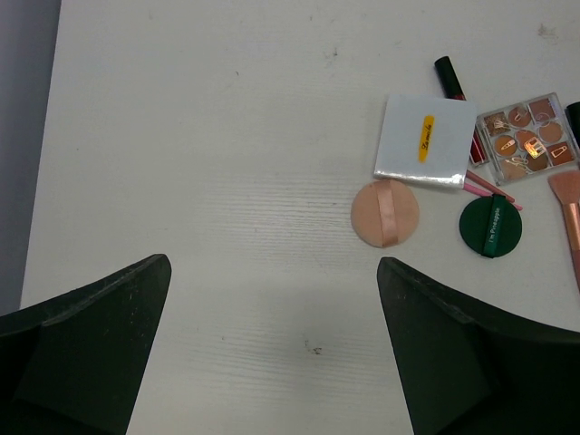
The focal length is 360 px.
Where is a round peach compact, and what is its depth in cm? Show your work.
Pixel: (385, 207)
Edges: (352, 224), (416, 202)
Span in the image = √((416 − 352)² + (224 − 202)²) = 68 px
Physical span ≈ 5.8 cm
Depth = focal length × physical span / span in the image = 360 × 5.8 / 68 = 30.7 cm
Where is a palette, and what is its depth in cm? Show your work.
Pixel: (526, 135)
Edges: (516, 104), (537, 172)
Span in the image = √((537 − 516)² + (172 − 104)²) = 71 px
Physical span ≈ 6.3 cm
Depth = focal length × physical span / span in the image = 360 × 6.3 / 71 = 31.9 cm
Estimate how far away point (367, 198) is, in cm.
30.7
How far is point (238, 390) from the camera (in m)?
0.308
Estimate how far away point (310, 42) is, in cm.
33.7
